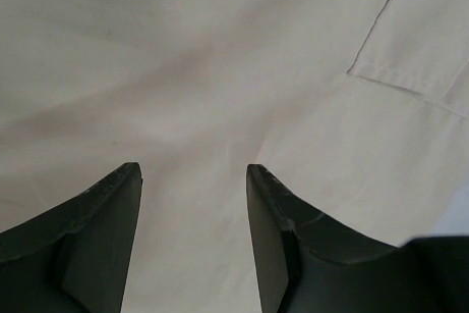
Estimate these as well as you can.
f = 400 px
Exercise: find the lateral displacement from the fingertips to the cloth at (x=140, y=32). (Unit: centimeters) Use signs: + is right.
-3.1

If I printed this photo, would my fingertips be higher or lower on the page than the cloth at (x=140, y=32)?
lower

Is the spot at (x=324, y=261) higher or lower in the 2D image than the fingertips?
lower

